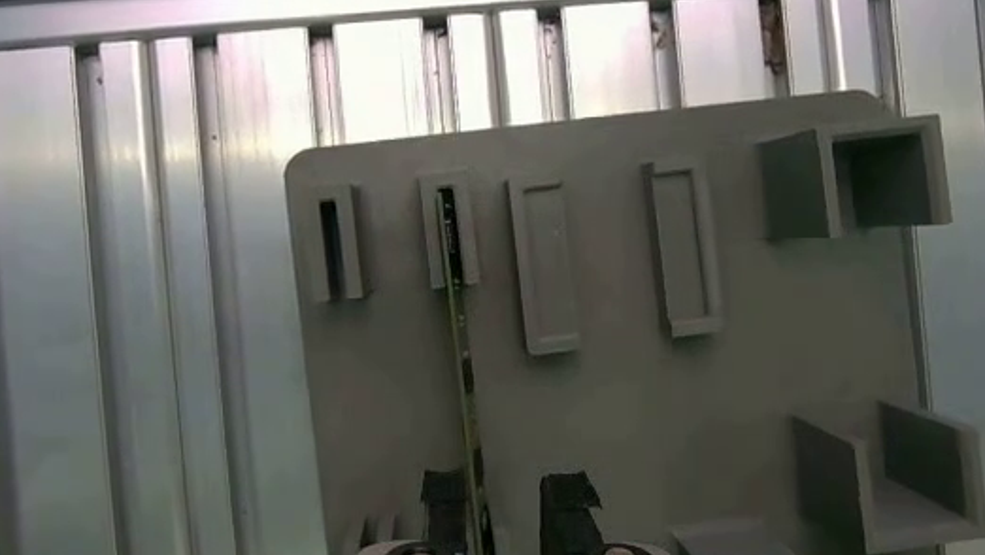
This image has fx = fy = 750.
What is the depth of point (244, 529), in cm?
25.3
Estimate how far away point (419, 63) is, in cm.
25.8
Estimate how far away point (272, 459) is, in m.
0.253
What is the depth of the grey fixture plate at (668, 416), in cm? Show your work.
Actual span ≈ 20.6 cm
Opposite edges: (314, 419), (913, 358)
Span in the image = √((913 − 314)² + (419 − 358)²) = 602 px
Distance = focal length × actual span ÷ span in the image = 750 × 20.6 ÷ 602 = 25.7 cm
